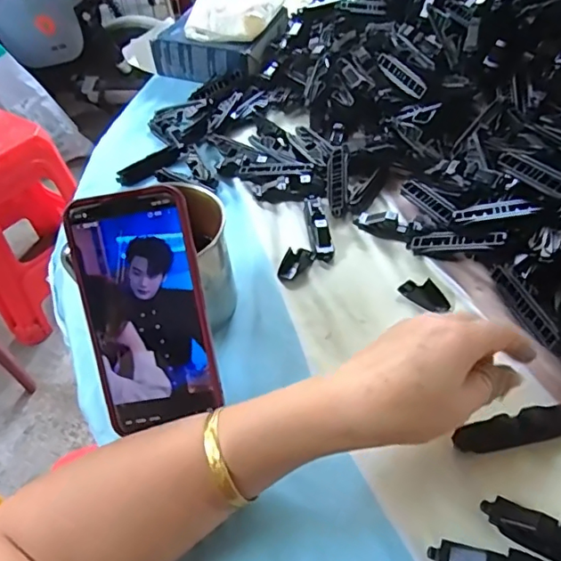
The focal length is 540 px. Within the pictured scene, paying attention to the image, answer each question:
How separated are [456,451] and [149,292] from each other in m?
0.22

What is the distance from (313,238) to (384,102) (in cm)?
20.6

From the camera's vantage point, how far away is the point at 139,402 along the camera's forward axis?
1.192 ft

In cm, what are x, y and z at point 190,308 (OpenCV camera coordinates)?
(-5.8, 1.8, 35.0)

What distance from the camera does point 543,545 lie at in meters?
0.29

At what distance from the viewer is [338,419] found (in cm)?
27.9

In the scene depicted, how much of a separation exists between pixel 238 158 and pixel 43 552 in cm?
40.5

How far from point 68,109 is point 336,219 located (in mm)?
2295

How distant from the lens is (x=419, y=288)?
0.43 metres

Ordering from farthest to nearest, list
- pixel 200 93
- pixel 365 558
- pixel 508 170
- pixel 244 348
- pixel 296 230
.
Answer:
pixel 200 93
pixel 296 230
pixel 508 170
pixel 244 348
pixel 365 558

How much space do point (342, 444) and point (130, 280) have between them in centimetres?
16.7

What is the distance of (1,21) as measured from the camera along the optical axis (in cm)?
209.4

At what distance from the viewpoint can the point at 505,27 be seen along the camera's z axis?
565 mm

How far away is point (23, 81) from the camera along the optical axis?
2004 mm

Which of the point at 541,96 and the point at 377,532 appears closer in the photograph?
the point at 377,532

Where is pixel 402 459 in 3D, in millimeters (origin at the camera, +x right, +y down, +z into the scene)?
(76, 111, 337)

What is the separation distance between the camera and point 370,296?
44.0cm

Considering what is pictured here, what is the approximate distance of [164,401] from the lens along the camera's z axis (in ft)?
1.19

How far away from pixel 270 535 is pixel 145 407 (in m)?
0.12

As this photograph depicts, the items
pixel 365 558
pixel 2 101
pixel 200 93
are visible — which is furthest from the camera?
pixel 2 101

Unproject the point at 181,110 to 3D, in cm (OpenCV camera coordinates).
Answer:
(-12.1, -20.7, 66.3)

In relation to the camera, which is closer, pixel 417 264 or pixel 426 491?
pixel 426 491
